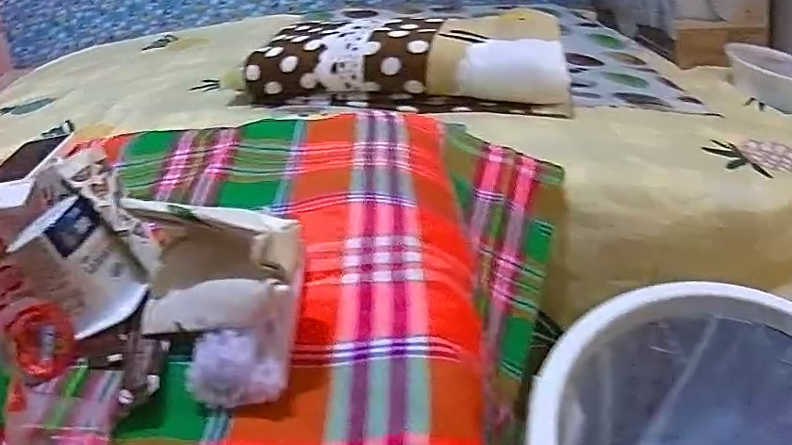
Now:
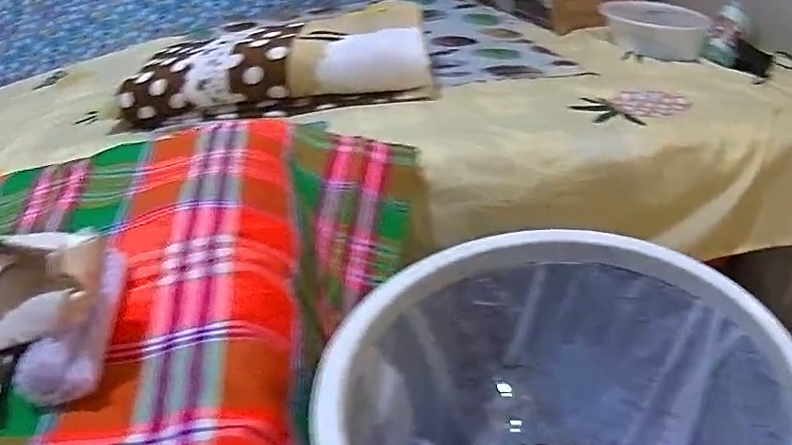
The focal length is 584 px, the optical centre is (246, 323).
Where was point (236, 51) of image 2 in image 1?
[373, 38]
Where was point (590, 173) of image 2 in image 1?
[721, 220]
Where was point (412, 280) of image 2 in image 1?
[608, 318]
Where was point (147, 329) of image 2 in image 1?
[333, 332]
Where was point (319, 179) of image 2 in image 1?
[470, 186]
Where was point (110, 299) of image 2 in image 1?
[294, 292]
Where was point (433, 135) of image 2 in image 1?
[572, 155]
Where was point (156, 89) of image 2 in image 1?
[286, 65]
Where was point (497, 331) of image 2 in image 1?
[660, 379]
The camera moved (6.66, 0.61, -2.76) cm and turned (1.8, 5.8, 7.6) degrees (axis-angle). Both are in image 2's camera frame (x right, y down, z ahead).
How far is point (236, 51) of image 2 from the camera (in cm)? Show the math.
In image 1: (373, 38)
Lens distortion: too large to triangulate
Depth by eye ≈ 79.7 cm
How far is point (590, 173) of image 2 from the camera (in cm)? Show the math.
In image 1: (721, 220)
Lens distortion: too large to triangulate
Depth by eye ≈ 55.0 cm
